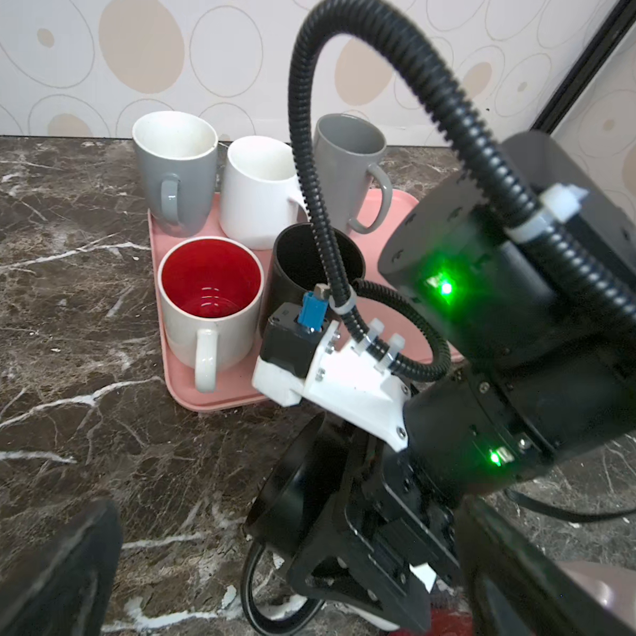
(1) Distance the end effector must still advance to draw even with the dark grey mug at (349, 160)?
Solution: approximately 33.9cm
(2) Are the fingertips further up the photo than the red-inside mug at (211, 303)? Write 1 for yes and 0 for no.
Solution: 0
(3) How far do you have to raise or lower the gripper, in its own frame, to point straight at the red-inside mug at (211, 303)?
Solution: down by 5.4cm
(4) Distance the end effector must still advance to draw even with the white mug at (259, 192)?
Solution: approximately 31.7cm
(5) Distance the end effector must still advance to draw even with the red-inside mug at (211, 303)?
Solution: approximately 25.1cm
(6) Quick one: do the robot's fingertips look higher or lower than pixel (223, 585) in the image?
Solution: higher
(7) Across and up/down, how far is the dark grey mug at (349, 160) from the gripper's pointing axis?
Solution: right by 7.2cm, then up by 5.9cm
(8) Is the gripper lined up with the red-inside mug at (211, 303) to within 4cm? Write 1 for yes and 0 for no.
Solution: 0
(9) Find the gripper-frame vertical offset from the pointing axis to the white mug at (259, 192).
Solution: up by 3.2cm
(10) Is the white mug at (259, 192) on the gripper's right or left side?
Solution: left
